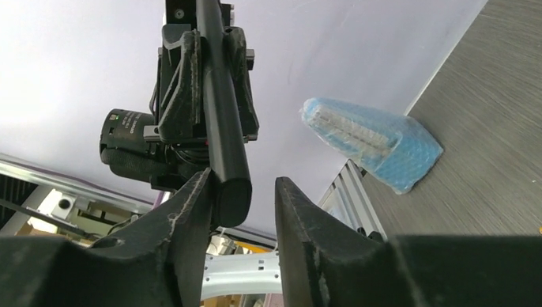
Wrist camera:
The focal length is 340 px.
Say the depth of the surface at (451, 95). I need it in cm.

56.4 centimeters

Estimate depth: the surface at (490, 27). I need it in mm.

533 millimeters

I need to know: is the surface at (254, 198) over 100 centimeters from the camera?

no

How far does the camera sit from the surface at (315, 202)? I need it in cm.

87.3 centimeters

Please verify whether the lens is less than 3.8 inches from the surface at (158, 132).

no

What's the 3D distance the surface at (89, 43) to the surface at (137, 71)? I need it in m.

0.098 meters

